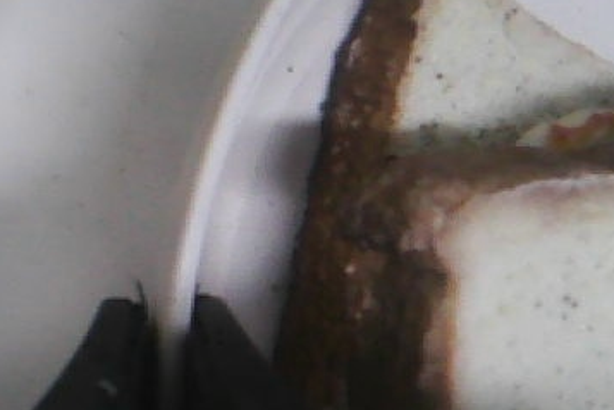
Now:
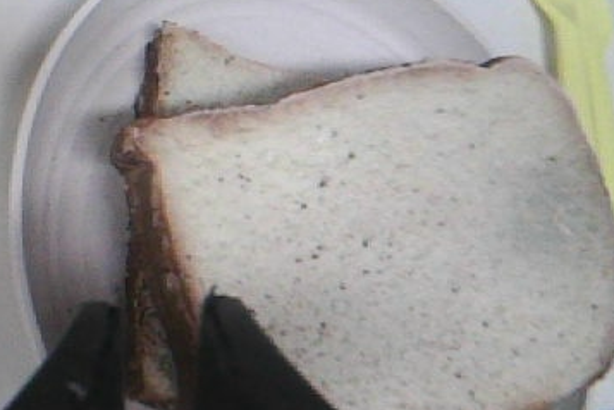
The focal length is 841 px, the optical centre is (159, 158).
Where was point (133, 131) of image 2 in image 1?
moved
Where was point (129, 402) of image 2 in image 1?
out of view
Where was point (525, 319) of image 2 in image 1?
out of view
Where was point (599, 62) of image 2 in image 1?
out of view
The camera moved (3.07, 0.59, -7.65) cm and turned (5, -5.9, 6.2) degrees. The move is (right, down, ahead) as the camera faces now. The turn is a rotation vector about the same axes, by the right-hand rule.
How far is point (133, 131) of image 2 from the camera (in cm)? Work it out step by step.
Match in image 1: it moved, so can't triangulate
Depth by eye ~ 20.2 cm
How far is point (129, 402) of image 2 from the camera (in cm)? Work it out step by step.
Match in image 1: out of view, so can't triangulate
Depth by eye ~ 21.5 cm
